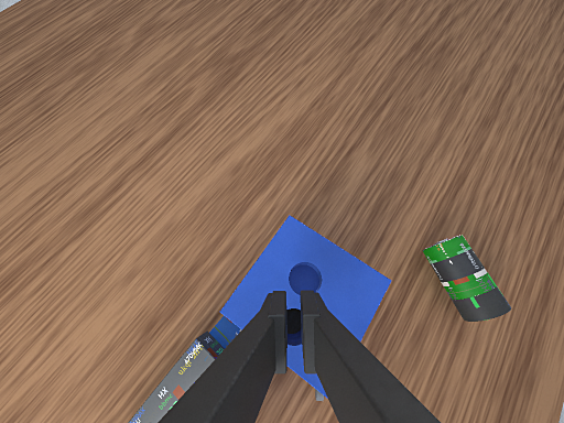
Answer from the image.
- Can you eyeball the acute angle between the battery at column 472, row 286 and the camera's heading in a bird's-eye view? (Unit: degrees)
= 20
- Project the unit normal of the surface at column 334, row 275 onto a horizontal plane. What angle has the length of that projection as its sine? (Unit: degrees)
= 0
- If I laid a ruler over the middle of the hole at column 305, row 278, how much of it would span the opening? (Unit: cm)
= 2.2
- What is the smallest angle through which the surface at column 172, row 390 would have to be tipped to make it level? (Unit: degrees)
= 12
